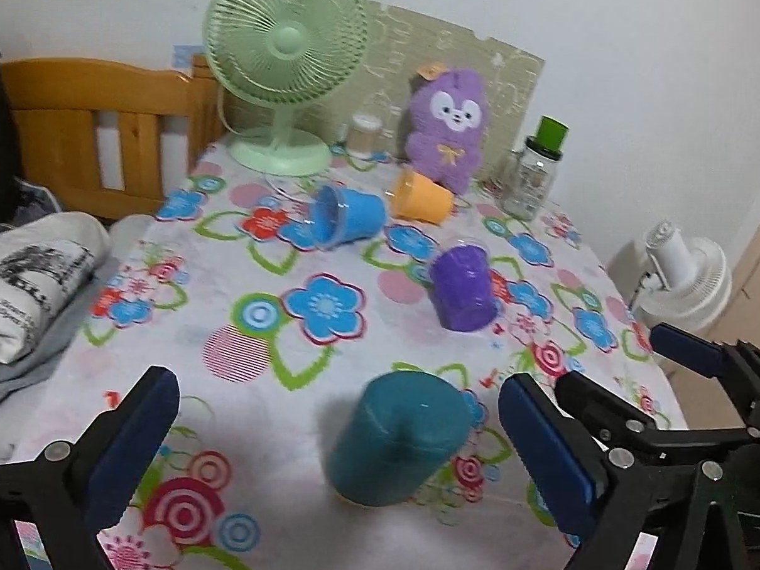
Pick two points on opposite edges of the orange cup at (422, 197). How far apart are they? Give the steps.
Physical span ~ 6.5 cm
Opposite edges: (408, 220), (432, 181)
Span in pixels = sqrt((432 - 408)**2 + (220 - 181)**2) = 46 px
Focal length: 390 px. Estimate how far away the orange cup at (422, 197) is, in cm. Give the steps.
Depth = focal length * physical span / span in pixels = 390 * 6.5 / 46 = 55.1 cm
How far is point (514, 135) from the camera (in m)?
0.693
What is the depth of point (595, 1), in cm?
49.6
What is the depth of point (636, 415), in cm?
10.2
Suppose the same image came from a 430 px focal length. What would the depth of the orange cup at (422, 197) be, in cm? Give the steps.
Depth = focal length * physical span / span in pixels = 430 * 6.5 / 46 = 60.8 cm
